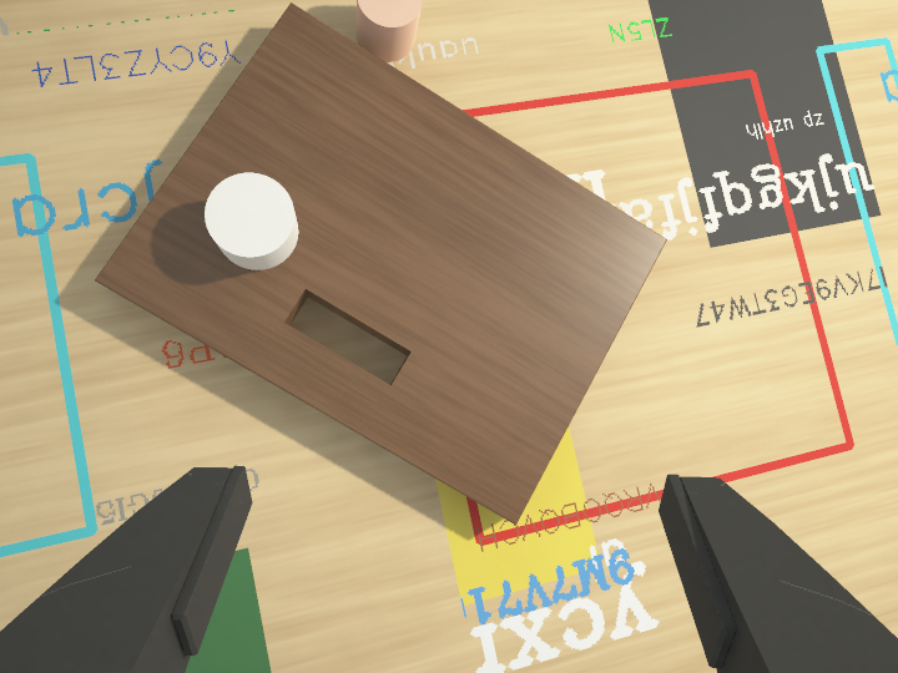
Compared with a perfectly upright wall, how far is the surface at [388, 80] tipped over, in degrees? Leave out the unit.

90

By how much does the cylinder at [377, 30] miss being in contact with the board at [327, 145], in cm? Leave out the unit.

0.6

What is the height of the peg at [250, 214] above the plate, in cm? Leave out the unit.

1.8

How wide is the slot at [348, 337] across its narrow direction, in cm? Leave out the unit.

1.3

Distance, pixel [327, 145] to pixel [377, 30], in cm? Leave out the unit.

4.3

